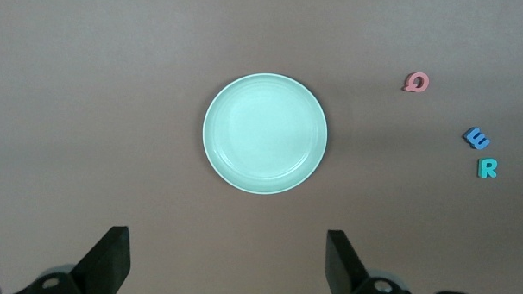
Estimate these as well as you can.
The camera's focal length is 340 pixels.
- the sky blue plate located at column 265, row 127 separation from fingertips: 396 millimetres
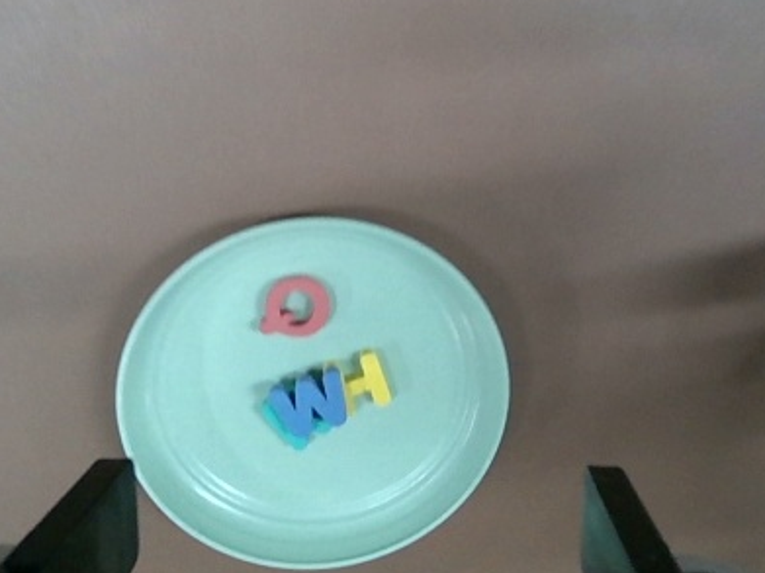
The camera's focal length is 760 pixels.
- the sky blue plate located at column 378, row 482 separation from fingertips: 278 millimetres
